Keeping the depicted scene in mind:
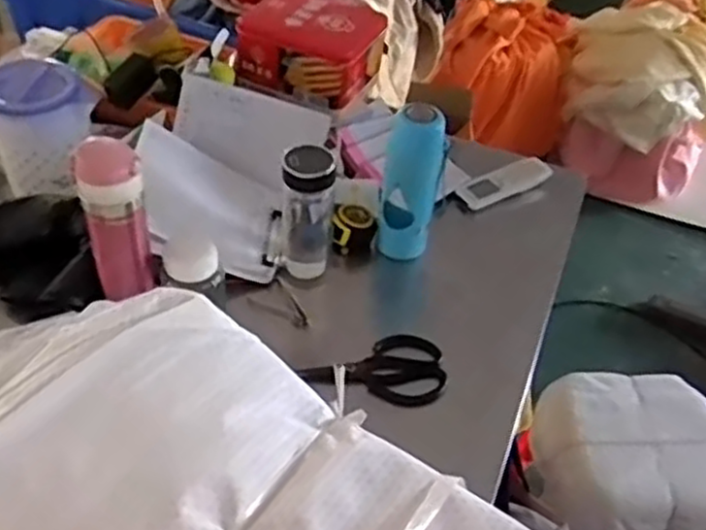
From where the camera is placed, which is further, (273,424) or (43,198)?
(43,198)

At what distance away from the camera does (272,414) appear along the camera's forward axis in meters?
0.63

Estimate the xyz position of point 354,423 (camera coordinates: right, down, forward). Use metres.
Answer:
(0.001, 0.142, 0.660)

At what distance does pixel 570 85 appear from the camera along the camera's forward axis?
2.46 m

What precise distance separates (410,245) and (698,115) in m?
1.78

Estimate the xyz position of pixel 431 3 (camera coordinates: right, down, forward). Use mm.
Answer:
(185, -614, 1819)

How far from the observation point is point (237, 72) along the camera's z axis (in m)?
1.15

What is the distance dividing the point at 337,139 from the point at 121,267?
413 mm

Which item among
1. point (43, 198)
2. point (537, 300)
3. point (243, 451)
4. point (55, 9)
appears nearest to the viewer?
point (243, 451)

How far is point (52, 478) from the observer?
0.54m

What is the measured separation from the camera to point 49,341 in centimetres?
66.9

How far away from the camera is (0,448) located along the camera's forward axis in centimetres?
54.3

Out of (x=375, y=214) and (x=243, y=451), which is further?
(x=375, y=214)

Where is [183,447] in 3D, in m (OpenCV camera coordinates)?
(-0.132, 0.142, 0.576)

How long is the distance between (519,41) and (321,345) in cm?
160.3

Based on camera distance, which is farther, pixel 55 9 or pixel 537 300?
pixel 55 9

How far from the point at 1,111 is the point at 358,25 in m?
0.53

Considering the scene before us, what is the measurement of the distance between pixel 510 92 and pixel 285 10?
1.29 meters

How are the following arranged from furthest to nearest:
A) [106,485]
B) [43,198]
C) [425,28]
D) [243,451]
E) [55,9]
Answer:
1. [425,28]
2. [55,9]
3. [43,198]
4. [243,451]
5. [106,485]

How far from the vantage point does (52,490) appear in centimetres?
53.2

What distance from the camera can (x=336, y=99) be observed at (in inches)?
44.98

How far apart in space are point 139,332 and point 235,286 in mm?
312

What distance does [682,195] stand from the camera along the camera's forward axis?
250.8 cm
